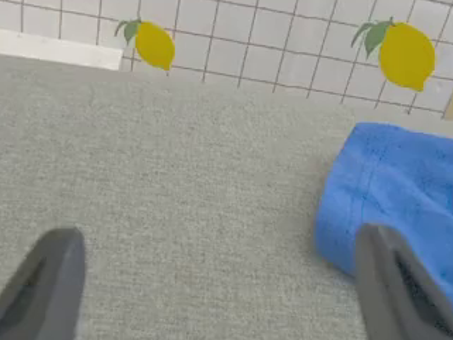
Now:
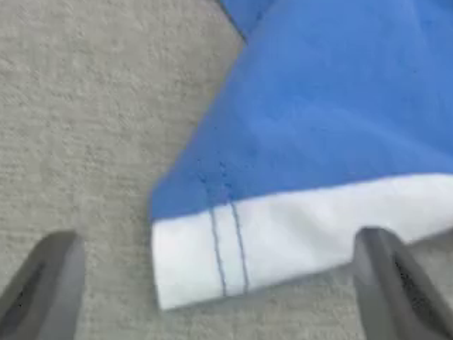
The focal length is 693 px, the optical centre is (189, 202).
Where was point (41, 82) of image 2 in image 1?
out of view
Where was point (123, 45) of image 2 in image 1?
out of view
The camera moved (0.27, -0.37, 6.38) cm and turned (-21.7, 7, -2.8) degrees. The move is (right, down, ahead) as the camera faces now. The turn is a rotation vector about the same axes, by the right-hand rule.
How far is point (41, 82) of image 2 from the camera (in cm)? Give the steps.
Match in image 1: out of view, so can't triangulate
Depth ≈ 16.3 cm
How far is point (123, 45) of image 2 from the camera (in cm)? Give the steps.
Match in image 1: out of view, so can't triangulate
Depth ≈ 17.7 cm
